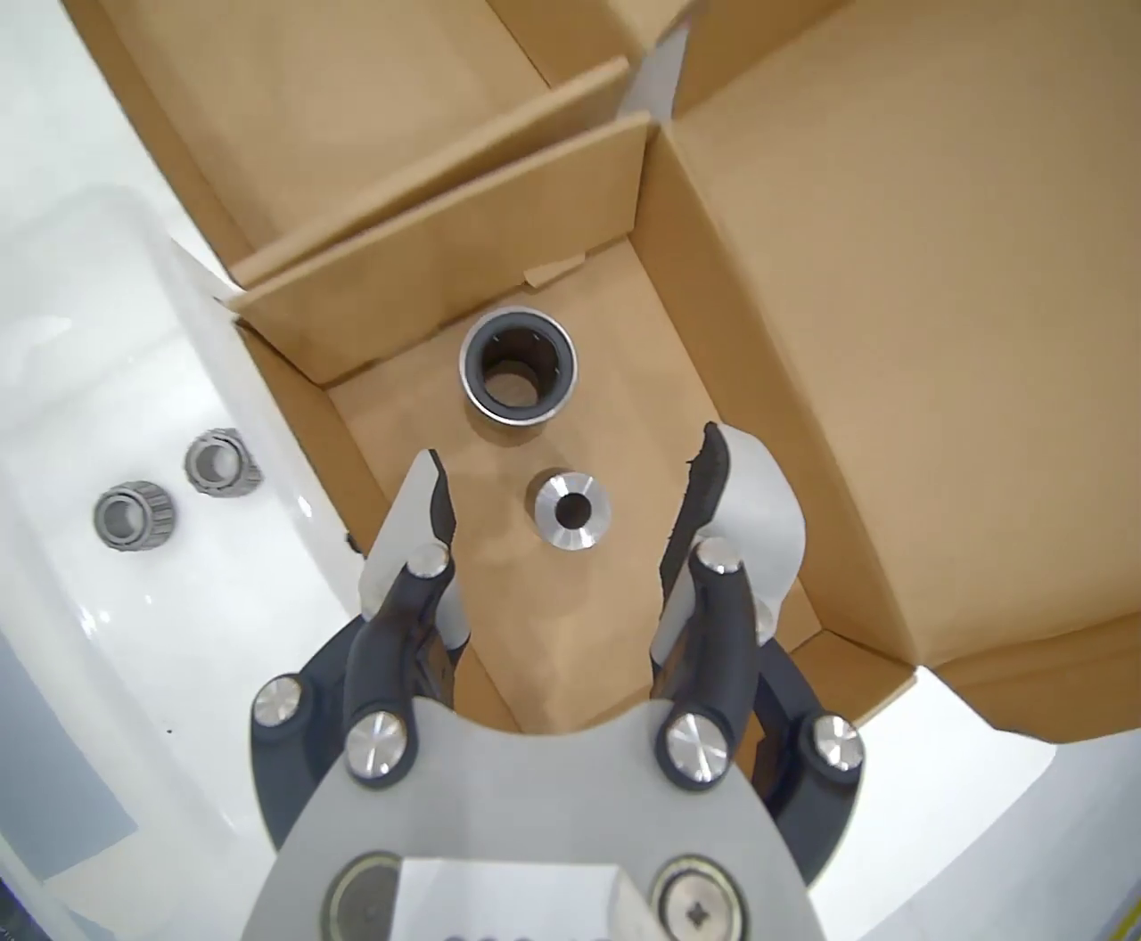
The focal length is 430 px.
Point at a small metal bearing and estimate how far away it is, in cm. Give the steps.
Location: (219, 465)
Endpoints: (201, 435), (237, 497)
Span in the image = √((237 - 201)² + (497 - 435)²) = 72 px
Physical span ≈ 3.7 cm
Depth = focal length × physical span / span in the image = 430 × 3.7 / 72 = 22.1 cm
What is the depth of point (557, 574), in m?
0.254
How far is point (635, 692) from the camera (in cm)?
26.2
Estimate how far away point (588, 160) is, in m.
0.192
